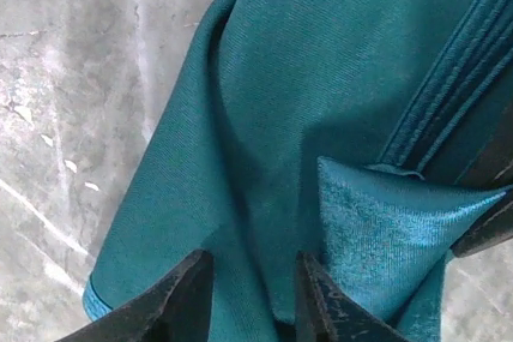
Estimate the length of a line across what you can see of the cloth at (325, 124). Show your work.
Actual size ~ 8.8 cm
Edges: (183, 67), (500, 196)
Size in the image = sqrt((500 - 183)**2 + (196 - 67)**2) = 342 px
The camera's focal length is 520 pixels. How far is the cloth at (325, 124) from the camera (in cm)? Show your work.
Depth = focal length * actual size / size in the image = 520 * 8.8 / 342 = 13.4 cm
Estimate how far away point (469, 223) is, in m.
0.128
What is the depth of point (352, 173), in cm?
14.0
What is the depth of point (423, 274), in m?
0.138
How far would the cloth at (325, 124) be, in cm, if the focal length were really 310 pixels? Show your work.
Depth = focal length * actual size / size in the image = 310 * 8.8 / 342 = 8.0 cm
